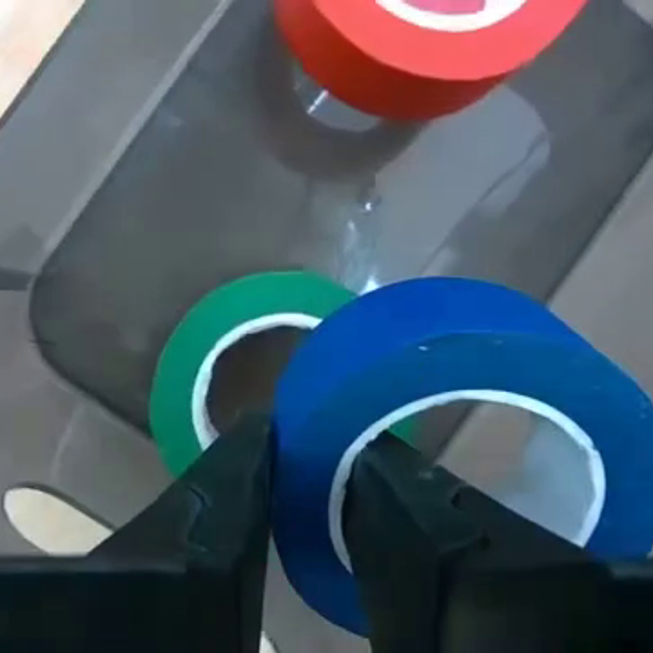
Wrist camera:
**Question:** A scan reads the image's pixels row by row starting from the bottom. Which does it reach first, the blue tape at (436, 336) or the red roll at (409, 57)?
1. the red roll
2. the blue tape
**Answer:** 2. the blue tape

**Question:** If the green tape at (271, 300) and the red roll at (409, 57) are sorted by x with reverse=True, which ends up last, the green tape at (271, 300) or the red roll at (409, 57)?
1. the green tape
2. the red roll
**Answer:** 1. the green tape

**Question:** Tearing strips off a print of this image starting at its bottom, which of the red roll at (409, 57) or the blue tape at (436, 336) is torn away first?
1. the red roll
2. the blue tape
**Answer:** 2. the blue tape

**Question:** Hit the blue tape at (436, 336) sideways toward the nearest side edge of the frame. Which way is that, right or left?
1. left
2. right
**Answer:** 2. right

**Question:** Would the green tape at (271, 300) lead if the green tape at (271, 300) and the blue tape at (436, 336) got reeled in toward the camera together?
1. no
2. yes
**Answer:** 1. no

**Question:** If the gripper drifted off the blue tape at (436, 336) and ended up over the green tape at (271, 300), which way did it drift, right or left?
1. right
2. left
**Answer:** 2. left

